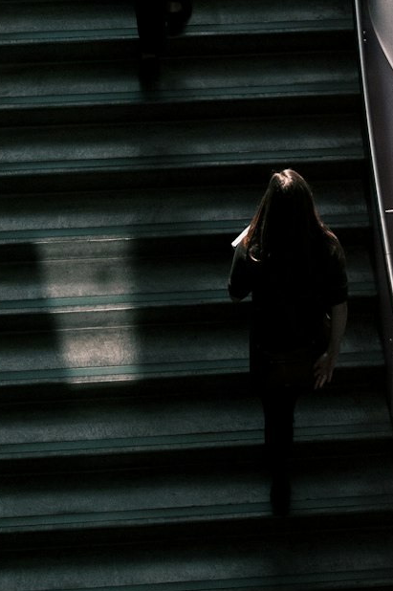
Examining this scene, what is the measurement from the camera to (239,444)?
6.06 metres

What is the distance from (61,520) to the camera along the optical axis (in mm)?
5947

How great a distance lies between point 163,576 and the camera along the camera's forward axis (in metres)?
5.91

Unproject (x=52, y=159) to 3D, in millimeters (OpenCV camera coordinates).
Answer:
(-689, -649, 6583)

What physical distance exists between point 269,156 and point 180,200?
0.47m

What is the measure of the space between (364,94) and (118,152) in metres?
1.20

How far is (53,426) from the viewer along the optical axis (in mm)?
6154

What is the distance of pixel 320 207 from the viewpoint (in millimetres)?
6546

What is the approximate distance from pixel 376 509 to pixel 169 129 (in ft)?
6.64

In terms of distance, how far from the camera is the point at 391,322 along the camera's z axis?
238 inches

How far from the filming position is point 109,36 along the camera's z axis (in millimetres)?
6688

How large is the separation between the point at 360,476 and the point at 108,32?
2.44 metres

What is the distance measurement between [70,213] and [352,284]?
135cm

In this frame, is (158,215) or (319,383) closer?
(319,383)

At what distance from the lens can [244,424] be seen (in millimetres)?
6171

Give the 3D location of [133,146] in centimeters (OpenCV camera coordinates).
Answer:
(-30, -71, 659)

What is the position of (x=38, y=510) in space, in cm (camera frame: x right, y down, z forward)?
(-67, 91, 600)

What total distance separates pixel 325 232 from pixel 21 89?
224cm

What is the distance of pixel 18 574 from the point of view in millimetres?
5948
